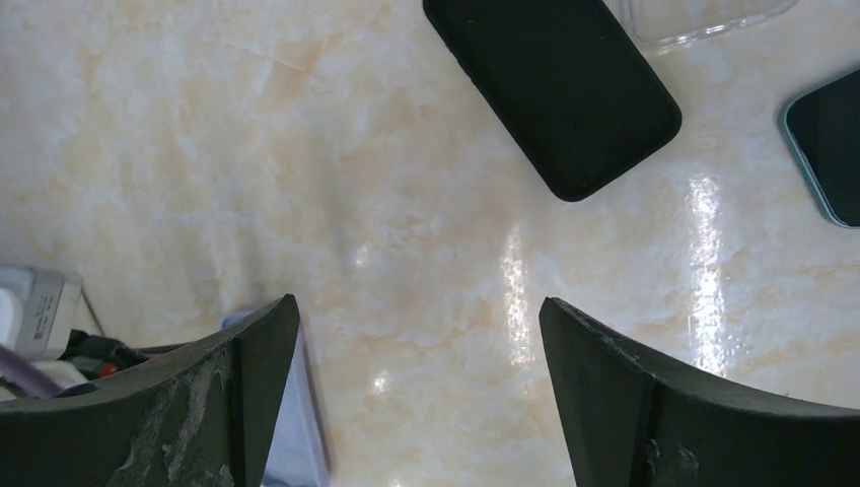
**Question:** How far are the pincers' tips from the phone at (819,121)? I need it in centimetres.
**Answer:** It measures 21.5 cm.

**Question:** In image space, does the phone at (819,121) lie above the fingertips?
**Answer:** Yes.

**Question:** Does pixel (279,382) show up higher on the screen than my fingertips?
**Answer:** No.

